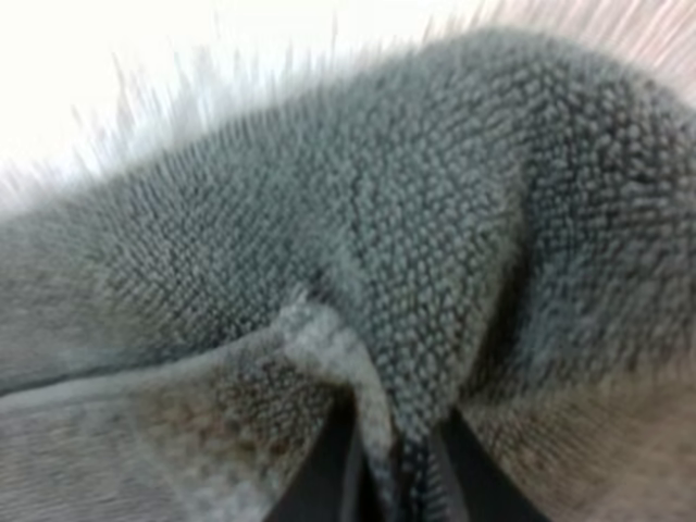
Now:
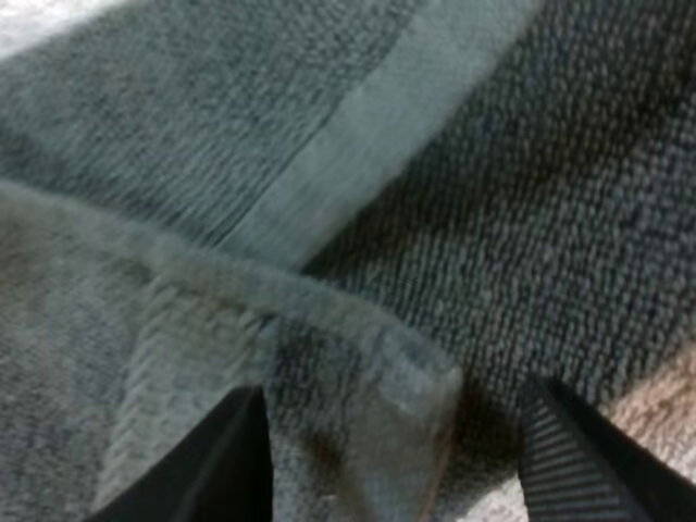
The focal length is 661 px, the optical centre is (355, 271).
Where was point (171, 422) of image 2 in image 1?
out of view
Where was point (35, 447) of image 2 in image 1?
out of view
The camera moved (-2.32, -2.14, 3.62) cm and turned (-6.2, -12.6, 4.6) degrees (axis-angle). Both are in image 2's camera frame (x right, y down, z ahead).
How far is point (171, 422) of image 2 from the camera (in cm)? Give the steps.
Match in image 1: out of view, so can't triangulate
Depth by eye ≈ 14.7 cm
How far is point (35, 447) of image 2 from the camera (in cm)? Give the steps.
Match in image 1: out of view, so can't triangulate
Depth by eye ≈ 15.8 cm
